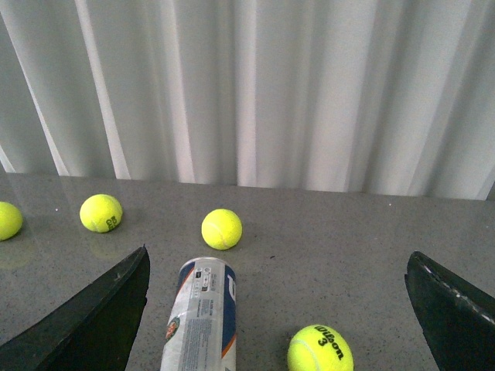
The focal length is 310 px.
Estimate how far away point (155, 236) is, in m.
0.556
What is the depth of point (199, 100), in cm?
63.1
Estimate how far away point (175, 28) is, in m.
0.544
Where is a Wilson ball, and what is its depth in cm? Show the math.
Location: (319, 350)
Edges: (288, 347), (349, 347)
Apparent size = 349 - 288 = 61 px
Actual size ≈ 6.2 cm
Distance from the camera = focal length × actual size / apparent size = 310 × 6.2 / 61 = 31.5 cm
